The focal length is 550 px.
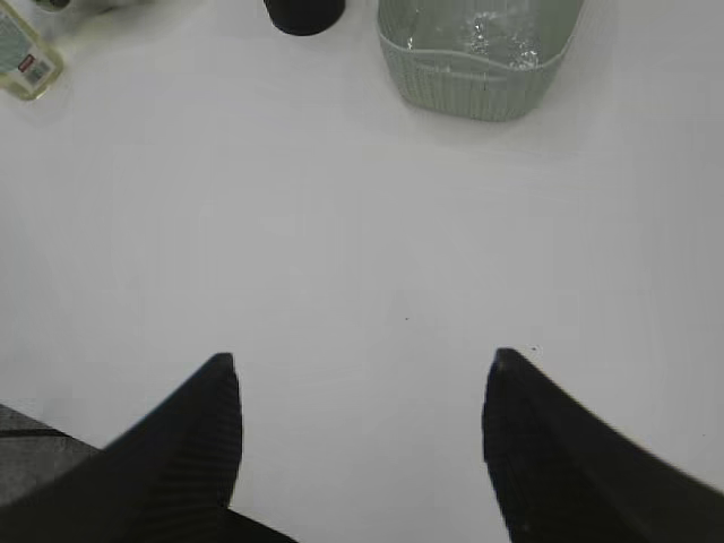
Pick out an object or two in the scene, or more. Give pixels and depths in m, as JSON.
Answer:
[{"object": "basket", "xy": [475, 92], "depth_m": 0.439}]

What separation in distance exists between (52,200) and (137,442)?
51.3cm

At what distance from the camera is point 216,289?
18.48 inches

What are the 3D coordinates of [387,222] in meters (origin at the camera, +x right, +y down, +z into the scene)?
(0.020, -0.024, 0.473)

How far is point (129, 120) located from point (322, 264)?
24.9cm

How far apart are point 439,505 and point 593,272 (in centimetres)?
21.0

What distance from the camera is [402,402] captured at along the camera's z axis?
0.419 meters

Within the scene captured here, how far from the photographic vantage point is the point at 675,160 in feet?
1.513

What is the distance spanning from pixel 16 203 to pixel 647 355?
0.560 metres

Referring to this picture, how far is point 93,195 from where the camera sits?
51.7cm

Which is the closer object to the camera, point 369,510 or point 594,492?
point 594,492

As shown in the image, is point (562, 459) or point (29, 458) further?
point (29, 458)

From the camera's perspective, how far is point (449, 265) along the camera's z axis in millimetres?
453

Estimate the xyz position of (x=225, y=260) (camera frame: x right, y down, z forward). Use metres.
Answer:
(-0.119, 0.009, 0.478)

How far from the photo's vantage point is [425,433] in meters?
0.409

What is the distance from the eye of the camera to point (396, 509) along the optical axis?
394 millimetres

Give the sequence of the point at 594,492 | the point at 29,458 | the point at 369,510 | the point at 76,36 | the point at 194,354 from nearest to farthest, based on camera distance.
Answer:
the point at 594,492, the point at 369,510, the point at 194,354, the point at 76,36, the point at 29,458

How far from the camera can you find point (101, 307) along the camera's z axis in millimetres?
476
